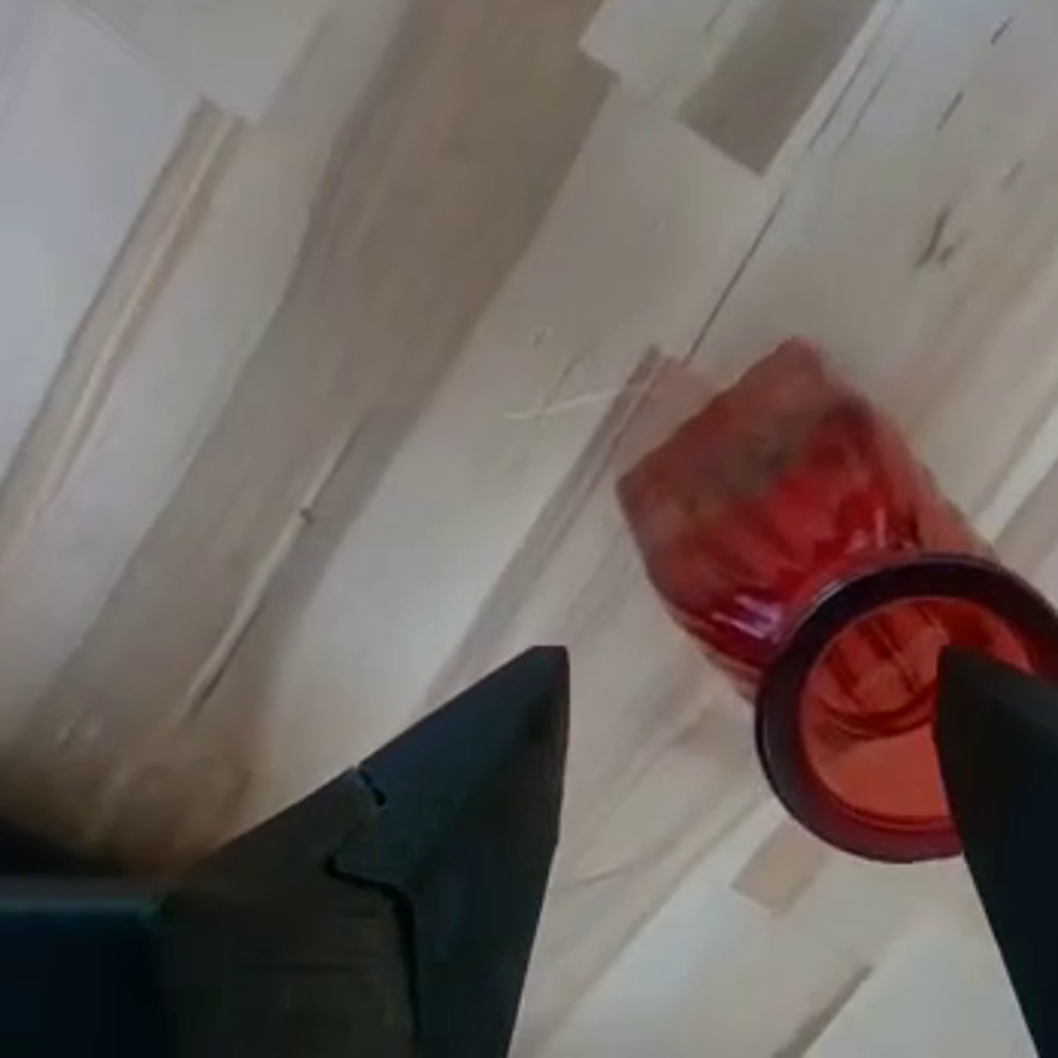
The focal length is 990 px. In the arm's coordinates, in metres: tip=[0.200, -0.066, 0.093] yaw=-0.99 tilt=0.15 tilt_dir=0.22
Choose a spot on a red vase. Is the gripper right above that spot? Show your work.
Red vase: pixel (807, 586)
Going straight down, the gripper lands at: (760, 674)
Offset right in the image ≈ 0.008 m
Offset up in the image ≈ 0.007 m
Image right, in the arm's axes = (cos(yaw), sin(yaw)) = (cos(-0.99), sin(-0.99)) = (0.549, -0.836)
Image up, in the arm's axes = (-sin(yaw), cos(yaw)) = (0.836, 0.549)
Move = offset right · image right + offset up · image up = 0.008 · (0.549, -0.836) + 0.007 · (0.836, 0.549) = (0.010, -0.003) m
Target = tip + move = (0.200, -0.066) + (0.010, -0.003) = (0.210, -0.069) m
Distance to move = √(0.010² + (-0.003)²) = 0.010 m
Lined up (within 0.02 m)? 0.010 < 0.02, so yes
